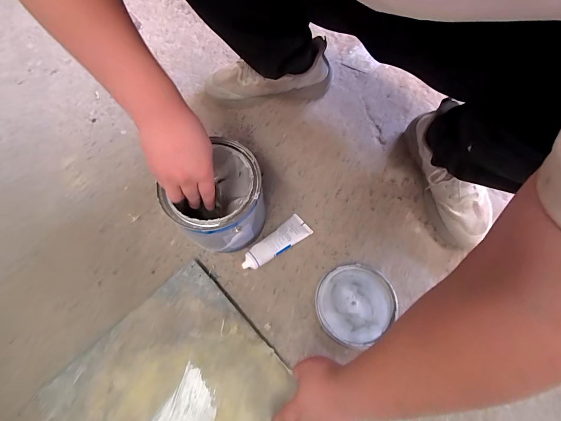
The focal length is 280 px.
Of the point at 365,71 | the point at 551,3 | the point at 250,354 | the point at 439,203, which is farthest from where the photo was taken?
the point at 365,71

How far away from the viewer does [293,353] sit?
1.602 feet

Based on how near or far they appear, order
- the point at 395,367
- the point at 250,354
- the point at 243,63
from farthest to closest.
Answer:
the point at 243,63 → the point at 250,354 → the point at 395,367

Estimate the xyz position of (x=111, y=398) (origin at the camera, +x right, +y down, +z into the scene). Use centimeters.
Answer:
(-27.3, 30.3, 45.4)

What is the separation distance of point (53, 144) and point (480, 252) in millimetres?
792

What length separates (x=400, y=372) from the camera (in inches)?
8.97

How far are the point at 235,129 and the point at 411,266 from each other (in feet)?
1.54

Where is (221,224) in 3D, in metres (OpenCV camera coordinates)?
(-0.086, 0.021, 0.409)

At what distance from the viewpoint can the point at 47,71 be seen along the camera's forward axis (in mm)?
695

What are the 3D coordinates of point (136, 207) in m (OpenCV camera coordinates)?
(-0.294, -0.007, 0.574)

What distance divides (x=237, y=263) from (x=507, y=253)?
1.439 feet

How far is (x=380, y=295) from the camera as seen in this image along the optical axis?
1.677 ft

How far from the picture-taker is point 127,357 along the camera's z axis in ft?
1.55

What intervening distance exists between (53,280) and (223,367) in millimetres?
360

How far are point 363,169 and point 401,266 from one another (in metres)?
0.21

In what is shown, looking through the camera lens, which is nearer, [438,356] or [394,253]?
[438,356]

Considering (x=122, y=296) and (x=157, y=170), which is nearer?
(x=157, y=170)

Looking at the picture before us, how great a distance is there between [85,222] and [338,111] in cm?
59.2

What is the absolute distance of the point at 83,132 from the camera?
2.088 ft

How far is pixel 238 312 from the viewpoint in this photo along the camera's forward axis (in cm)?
49.6

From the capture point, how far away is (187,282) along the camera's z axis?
20.26 inches

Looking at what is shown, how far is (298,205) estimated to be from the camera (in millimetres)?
581
